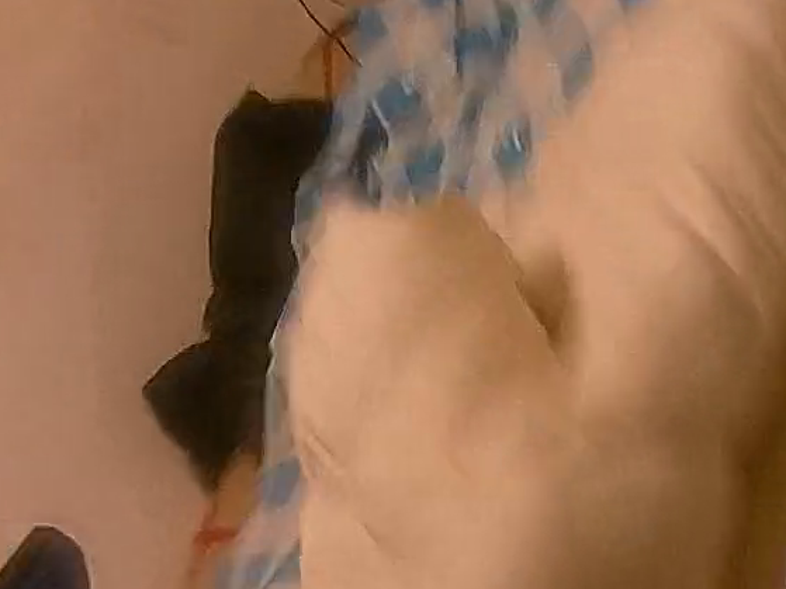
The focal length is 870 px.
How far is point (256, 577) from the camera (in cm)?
85.2
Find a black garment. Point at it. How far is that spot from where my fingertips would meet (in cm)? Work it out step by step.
Where the fingertips would meet: at (448, 535), depth ≈ 12.9 cm
Black garment: at (204, 397), depth ≈ 107.9 cm
Ahead = object depth - fingertip depth = 107.9 - 12.9 = 95.0 cm
Right of the fingertips ≈ -30.3 cm
Down from the fingertips ≈ 9.3 cm
Total distance = sqrt(ahead^2 + right^2 + down^2) = sqrt(95.0^2 + (-30.3)^2 + 9.3^2) = 100.1 cm
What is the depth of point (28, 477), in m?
1.054
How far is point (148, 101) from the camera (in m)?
1.384
